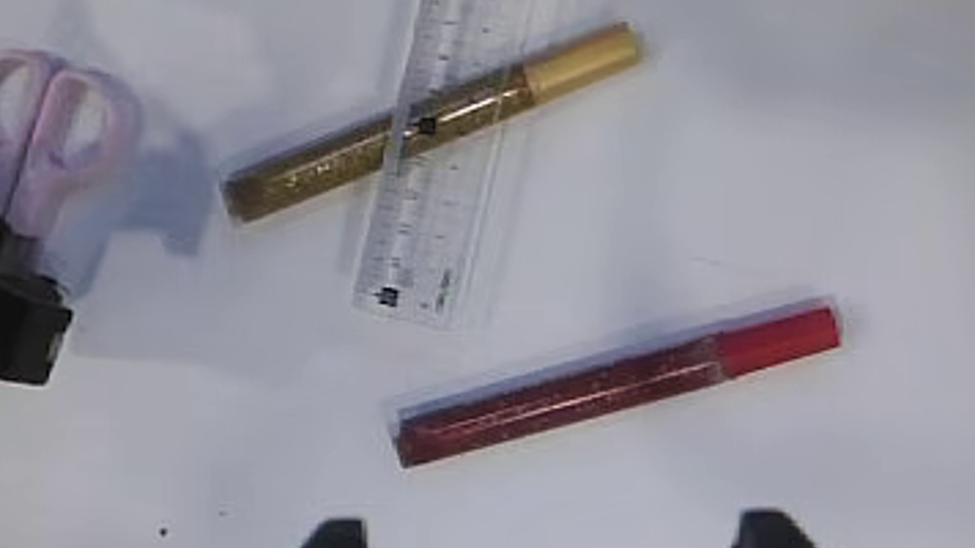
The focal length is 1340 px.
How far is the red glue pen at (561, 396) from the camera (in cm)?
37.9
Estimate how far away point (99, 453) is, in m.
0.416
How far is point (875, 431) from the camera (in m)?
0.372
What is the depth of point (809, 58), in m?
0.379
